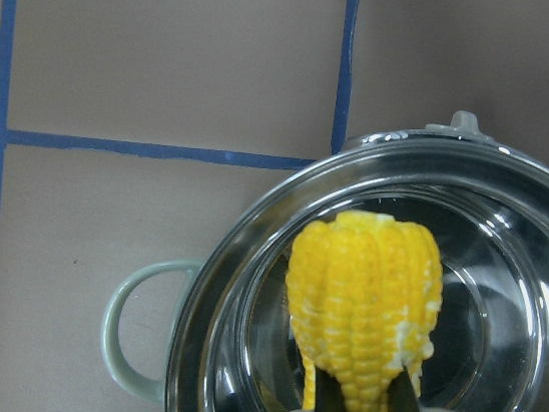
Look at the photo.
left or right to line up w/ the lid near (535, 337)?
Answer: Right
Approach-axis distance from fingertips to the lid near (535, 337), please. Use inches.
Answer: 5.0 inches
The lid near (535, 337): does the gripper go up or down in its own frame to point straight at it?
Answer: Down
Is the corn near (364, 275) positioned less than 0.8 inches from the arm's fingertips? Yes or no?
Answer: No
